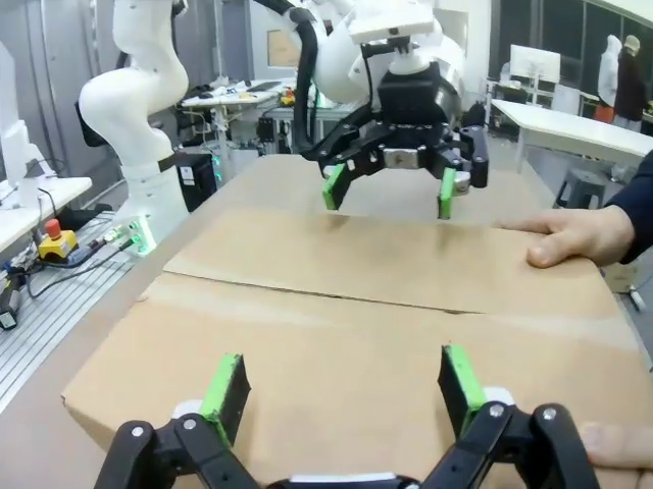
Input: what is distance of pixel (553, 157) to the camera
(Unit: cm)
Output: around 336.0 cm
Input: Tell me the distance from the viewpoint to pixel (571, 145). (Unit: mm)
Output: around 1130 mm
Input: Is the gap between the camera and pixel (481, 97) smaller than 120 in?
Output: no
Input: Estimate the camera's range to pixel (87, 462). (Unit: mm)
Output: around 222 mm
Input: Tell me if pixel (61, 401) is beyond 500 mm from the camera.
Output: no
